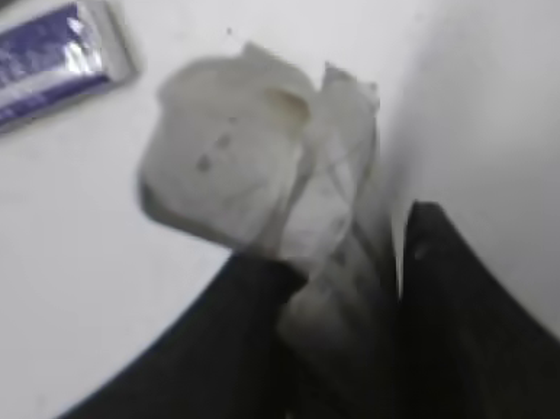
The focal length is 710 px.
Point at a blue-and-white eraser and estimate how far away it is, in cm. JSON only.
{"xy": [16, 76], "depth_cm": 15.9}
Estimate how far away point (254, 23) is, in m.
0.162
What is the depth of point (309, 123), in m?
0.101
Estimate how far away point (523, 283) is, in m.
0.169
